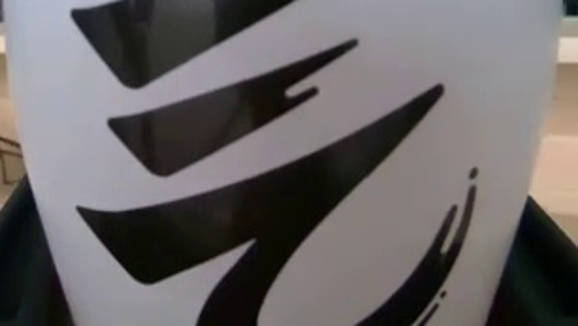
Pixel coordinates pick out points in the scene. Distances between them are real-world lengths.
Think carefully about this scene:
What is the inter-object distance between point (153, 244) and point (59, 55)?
0.023m

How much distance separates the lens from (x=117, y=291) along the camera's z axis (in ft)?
0.240

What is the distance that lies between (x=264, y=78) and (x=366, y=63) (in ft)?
0.033

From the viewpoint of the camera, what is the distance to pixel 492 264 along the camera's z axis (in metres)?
0.082

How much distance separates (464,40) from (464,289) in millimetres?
32

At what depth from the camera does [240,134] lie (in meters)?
0.062

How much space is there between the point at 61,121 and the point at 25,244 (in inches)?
1.29

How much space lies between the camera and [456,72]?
0.213 feet

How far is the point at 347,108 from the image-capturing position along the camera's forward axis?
2.47 inches

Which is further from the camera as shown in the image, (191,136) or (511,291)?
(511,291)

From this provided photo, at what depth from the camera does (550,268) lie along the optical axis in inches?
3.73

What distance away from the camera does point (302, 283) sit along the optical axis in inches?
2.75

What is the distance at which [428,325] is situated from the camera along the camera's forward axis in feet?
0.257

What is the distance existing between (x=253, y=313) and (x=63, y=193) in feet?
0.087

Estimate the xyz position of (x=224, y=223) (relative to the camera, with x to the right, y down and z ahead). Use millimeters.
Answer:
(-7, 7, 66)

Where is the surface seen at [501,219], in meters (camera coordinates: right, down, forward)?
(0.025, 0.007, 0.078)

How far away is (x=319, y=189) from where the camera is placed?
0.066 metres

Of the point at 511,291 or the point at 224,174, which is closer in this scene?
the point at 224,174

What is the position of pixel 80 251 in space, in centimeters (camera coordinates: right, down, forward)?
(-2.6, 1.1, 7.4)
